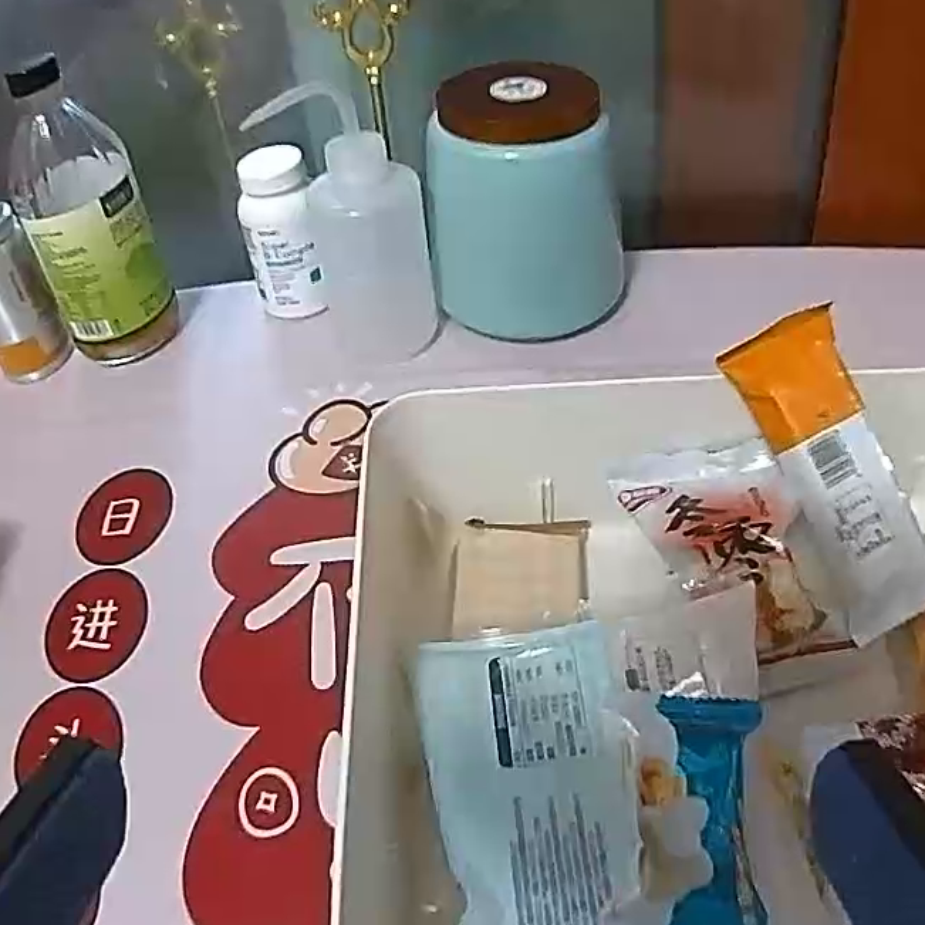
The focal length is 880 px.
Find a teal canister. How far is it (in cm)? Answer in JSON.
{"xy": [529, 199], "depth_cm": 42.2}
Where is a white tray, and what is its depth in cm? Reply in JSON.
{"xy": [372, 540], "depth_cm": 30.9}
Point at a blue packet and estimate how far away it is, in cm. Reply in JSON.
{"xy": [713, 810], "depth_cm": 23.3}
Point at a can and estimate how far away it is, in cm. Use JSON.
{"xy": [3, 291], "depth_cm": 47.0}
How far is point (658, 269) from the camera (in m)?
0.53
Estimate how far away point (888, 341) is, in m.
0.47
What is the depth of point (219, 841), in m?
0.32
